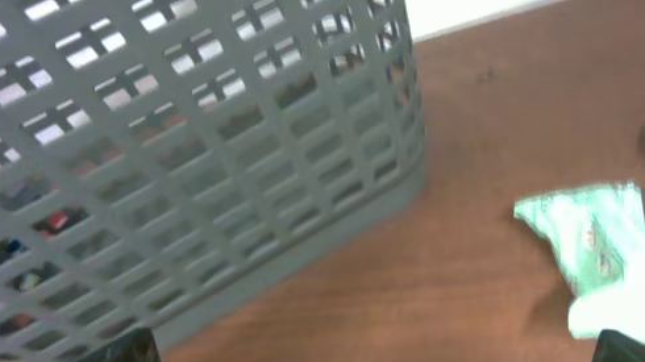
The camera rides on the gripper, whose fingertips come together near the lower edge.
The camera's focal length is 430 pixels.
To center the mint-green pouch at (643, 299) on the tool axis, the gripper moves 127 mm to the right and 60 mm down.
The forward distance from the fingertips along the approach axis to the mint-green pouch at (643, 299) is 93 mm.
